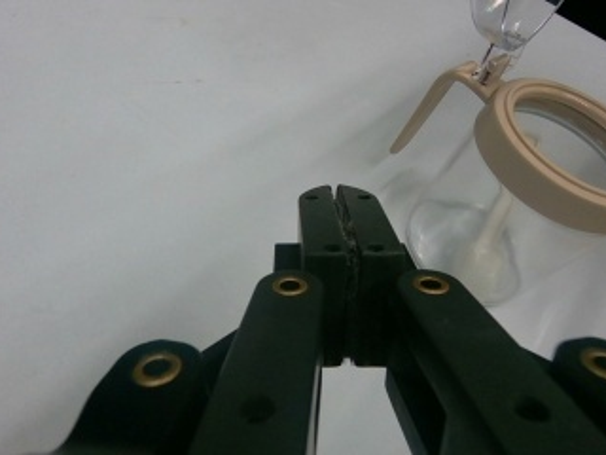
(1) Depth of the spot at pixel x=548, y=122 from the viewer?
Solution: Along the camera's viewing axis, the spot at pixel x=548, y=122 is 8.0 inches out.
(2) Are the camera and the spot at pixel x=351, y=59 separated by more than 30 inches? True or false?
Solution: False.
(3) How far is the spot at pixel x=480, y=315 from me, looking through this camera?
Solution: The distance between the lens and the spot at pixel x=480, y=315 is 2.7 inches.
